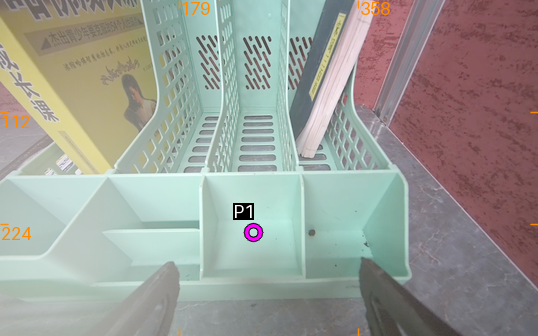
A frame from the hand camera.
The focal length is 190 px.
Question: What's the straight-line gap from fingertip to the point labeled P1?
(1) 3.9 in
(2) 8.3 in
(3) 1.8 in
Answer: 1

